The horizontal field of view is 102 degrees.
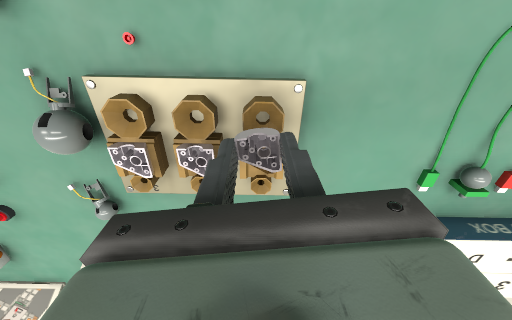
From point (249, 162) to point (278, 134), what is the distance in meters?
0.032

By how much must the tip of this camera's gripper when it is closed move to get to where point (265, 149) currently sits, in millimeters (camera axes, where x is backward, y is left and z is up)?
(-12, -6, -2)

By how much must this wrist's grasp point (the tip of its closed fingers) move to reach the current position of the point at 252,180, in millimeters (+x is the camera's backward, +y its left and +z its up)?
(-54, 5, -31)

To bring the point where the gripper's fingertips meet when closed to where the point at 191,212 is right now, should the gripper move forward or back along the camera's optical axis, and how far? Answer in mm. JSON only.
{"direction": "back", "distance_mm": 86}

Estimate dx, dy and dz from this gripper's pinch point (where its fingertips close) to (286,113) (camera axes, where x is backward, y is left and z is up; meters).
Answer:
(-0.039, -0.027, 0.034)

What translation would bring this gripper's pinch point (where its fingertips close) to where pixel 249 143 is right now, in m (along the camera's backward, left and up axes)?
(0.003, 0.007, 0.002)

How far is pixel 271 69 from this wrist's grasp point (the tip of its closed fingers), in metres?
0.077

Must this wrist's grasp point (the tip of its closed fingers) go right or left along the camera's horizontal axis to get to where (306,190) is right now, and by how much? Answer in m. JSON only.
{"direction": "right", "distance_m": 0.022}

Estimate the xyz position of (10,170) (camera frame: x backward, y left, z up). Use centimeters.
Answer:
(-25.1, 29.2, -1.2)

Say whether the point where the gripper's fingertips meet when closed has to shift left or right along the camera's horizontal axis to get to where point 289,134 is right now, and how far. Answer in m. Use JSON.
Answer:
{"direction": "right", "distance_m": 0.022}

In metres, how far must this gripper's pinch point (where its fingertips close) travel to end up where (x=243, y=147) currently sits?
0.013

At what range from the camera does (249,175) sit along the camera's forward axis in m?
0.219

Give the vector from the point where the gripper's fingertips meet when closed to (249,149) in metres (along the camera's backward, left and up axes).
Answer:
(0.003, 0.007, -0.002)

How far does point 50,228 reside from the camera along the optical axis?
0.303 m

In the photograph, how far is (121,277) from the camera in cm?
5.8

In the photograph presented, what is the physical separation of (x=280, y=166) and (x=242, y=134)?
4.0cm

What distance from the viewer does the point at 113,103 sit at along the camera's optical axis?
0.601 ft

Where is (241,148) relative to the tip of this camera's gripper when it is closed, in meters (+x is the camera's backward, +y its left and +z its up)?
(-0.004, 0.013, -0.001)

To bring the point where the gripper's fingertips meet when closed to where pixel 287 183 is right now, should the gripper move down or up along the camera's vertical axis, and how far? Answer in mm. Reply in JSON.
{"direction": "down", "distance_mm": 24}

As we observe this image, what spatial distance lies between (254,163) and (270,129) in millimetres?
29
